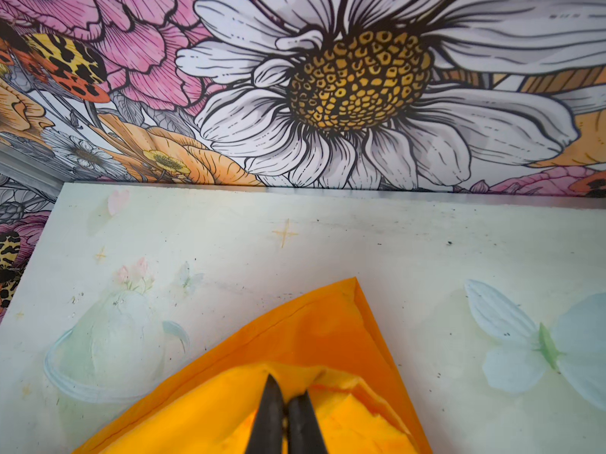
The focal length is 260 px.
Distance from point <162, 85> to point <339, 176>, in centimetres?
Around 19.8 centimetres.

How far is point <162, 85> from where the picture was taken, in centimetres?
Around 22.4 centimetres.

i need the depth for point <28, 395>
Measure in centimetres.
Around 34.8 centimetres.

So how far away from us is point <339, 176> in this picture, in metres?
Around 0.307 metres.

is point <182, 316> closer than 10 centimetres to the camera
No.

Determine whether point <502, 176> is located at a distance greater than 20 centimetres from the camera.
Yes.

